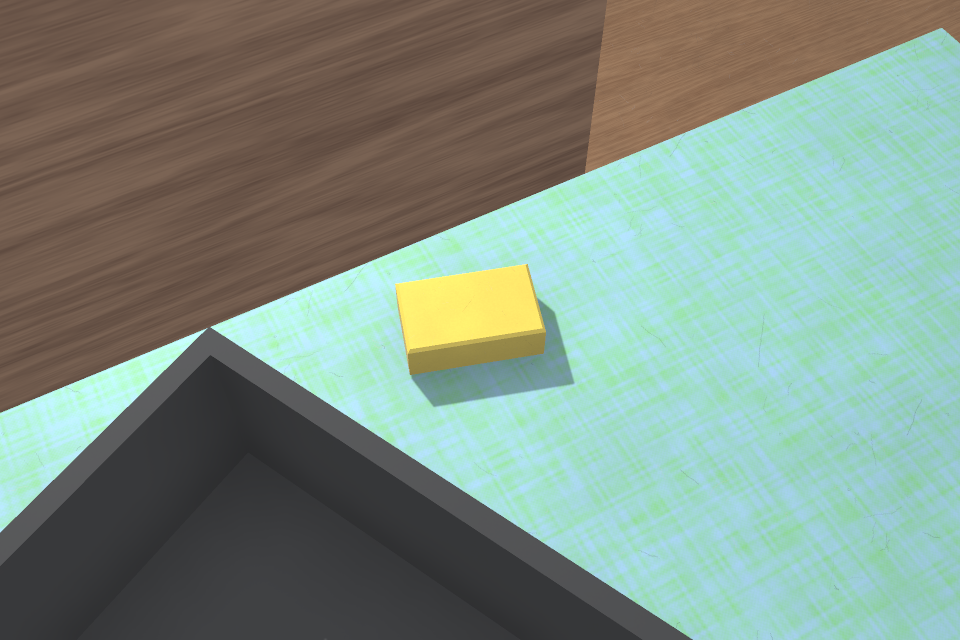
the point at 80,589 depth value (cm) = 35.9
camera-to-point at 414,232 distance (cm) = 101.0
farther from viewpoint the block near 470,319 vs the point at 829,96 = point at 829,96
